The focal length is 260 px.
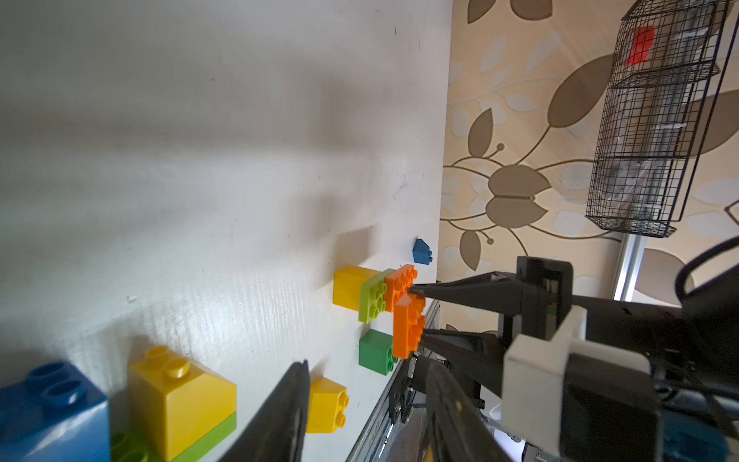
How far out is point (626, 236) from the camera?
1.812ft

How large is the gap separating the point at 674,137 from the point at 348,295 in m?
0.65

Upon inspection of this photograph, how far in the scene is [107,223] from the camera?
102 millimetres

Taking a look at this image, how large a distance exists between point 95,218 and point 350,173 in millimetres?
189

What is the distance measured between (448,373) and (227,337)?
0.13 m

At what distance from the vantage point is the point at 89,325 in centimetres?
10.1

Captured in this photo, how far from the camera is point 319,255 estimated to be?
0.750 feet

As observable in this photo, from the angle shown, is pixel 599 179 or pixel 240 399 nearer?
pixel 240 399

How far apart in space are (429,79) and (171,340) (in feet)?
1.63

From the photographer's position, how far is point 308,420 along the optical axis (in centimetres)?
22.2

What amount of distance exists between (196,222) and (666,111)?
0.73 metres

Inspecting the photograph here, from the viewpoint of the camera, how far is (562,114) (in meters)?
0.58

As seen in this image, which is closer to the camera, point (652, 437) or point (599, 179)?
point (652, 437)

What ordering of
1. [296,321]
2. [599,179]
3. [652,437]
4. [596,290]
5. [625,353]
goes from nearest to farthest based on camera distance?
1. [652,437]
2. [625,353]
3. [296,321]
4. [599,179]
5. [596,290]

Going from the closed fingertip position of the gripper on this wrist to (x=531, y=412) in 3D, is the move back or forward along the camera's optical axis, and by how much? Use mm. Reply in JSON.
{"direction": "forward", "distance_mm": 19}

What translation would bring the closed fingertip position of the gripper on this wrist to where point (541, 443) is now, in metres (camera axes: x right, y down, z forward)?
(0.076, 0.037, 0.017)

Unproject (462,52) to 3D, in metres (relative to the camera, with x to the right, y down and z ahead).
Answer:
(0.232, -0.414, 0.639)

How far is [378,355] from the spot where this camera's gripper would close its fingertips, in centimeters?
23.3

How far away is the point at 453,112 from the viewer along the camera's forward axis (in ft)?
2.22

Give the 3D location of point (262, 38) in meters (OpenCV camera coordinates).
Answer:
(-0.064, -0.108, 0.155)

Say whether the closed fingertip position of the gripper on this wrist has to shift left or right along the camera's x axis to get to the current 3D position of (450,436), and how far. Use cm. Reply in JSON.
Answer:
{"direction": "right", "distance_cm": 2.2}

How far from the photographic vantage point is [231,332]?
0.516 ft

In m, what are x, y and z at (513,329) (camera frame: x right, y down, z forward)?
(0.111, 0.071, 0.197)

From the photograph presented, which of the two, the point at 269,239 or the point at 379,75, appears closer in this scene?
the point at 269,239

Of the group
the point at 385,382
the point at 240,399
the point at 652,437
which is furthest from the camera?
the point at 385,382

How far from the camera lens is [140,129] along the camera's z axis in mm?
108

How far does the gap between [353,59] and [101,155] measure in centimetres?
21.0
